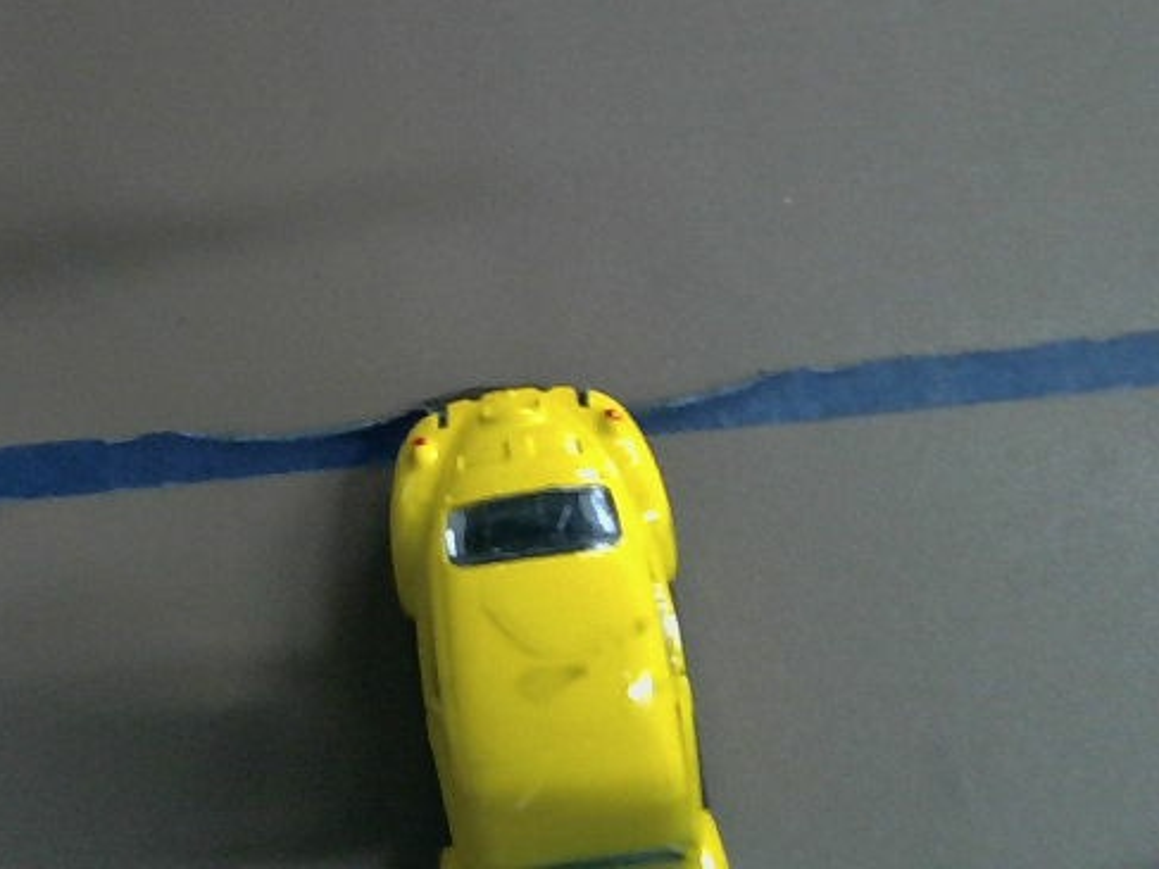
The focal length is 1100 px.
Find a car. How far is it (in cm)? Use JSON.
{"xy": [531, 510], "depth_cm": 16.9}
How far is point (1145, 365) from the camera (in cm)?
20.2
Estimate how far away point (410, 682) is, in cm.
20.0
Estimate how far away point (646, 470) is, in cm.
18.2
